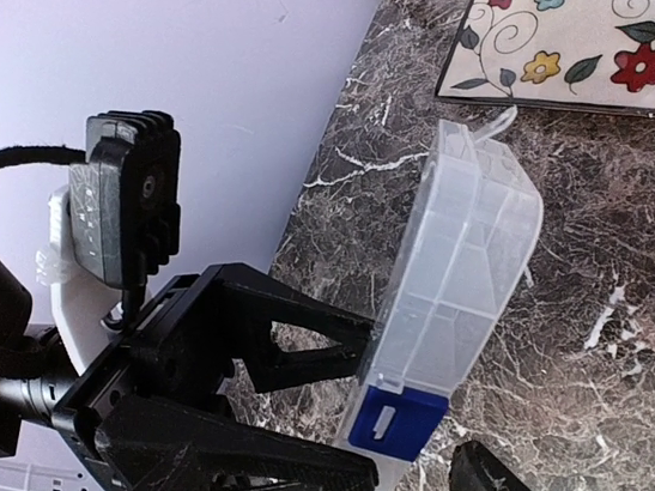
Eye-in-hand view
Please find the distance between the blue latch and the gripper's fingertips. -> 0.8 inches
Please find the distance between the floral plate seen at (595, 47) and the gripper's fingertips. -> 11.5 inches
